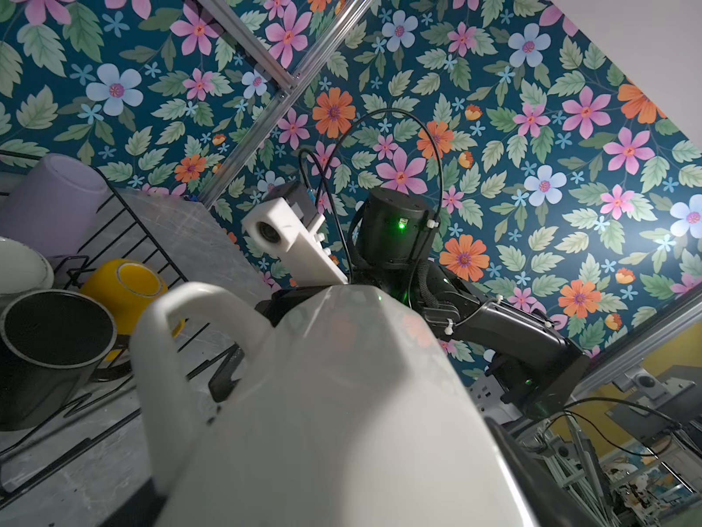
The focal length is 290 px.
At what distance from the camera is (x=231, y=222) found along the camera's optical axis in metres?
0.906

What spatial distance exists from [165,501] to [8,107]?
25.03 inches

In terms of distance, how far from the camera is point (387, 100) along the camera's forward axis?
0.767m

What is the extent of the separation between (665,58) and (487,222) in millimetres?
474

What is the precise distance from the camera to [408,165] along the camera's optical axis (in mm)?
769

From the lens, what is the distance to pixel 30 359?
0.758ft

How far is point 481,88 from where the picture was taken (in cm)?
71.1

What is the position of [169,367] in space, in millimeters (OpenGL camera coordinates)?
(-44, -24, -72)

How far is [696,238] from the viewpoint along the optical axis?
0.640m

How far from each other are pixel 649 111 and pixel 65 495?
1.120 m

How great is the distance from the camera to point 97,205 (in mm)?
367

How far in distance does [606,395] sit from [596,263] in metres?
0.298

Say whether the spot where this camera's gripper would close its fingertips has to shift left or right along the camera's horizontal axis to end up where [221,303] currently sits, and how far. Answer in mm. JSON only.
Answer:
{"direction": "left", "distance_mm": 42}

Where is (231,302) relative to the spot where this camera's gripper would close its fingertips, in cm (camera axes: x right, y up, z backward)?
(-3.9, 4.0, -0.3)

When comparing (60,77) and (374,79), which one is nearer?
(60,77)

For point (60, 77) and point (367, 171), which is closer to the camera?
point (60, 77)

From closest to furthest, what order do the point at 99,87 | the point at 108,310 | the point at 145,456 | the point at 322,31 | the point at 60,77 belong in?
the point at 108,310
the point at 145,456
the point at 60,77
the point at 99,87
the point at 322,31

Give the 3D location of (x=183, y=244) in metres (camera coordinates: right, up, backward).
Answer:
(-0.377, 0.039, -0.666)

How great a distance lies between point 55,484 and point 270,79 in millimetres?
789

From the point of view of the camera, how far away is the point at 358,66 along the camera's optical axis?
0.776m

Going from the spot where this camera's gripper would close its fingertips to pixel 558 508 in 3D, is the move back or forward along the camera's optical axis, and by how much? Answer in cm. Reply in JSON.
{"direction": "back", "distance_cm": 3.0}

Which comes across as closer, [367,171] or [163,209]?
[163,209]

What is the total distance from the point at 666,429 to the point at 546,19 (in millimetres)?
825

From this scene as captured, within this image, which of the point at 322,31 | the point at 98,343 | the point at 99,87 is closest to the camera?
the point at 98,343

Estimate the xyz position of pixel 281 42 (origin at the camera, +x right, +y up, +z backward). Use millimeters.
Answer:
(-160, 474, -681)

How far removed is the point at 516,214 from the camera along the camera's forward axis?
0.719 metres

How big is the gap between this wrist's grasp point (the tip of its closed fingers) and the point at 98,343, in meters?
0.299
